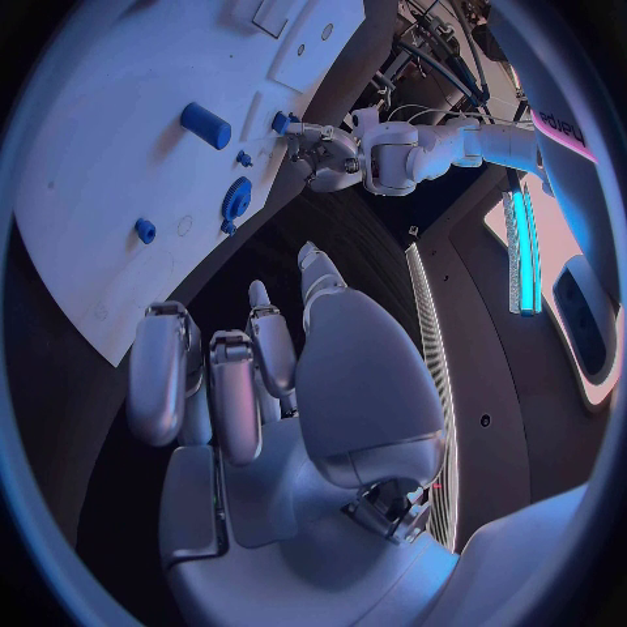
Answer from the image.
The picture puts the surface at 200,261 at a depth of 25.6 centimeters.
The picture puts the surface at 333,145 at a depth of 21.6 centimeters.
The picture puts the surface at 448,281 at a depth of 190.5 centimeters.
